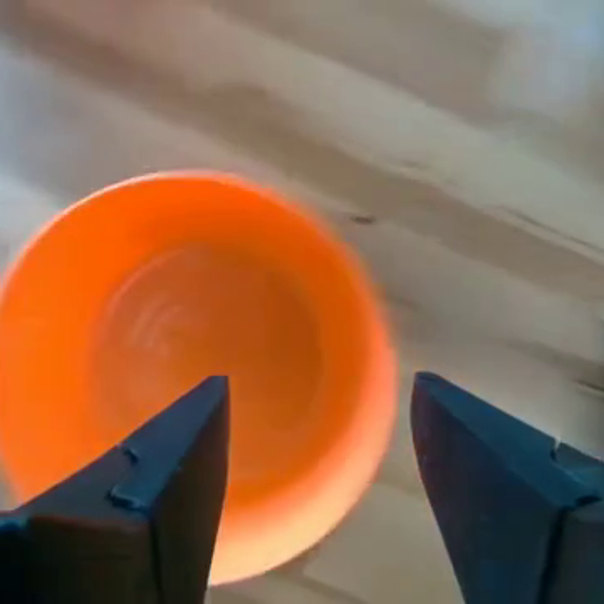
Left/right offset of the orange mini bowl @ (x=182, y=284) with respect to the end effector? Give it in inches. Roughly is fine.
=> Left by 2 in.
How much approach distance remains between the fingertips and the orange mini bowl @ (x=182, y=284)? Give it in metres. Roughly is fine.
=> Roughly 0.10 m.
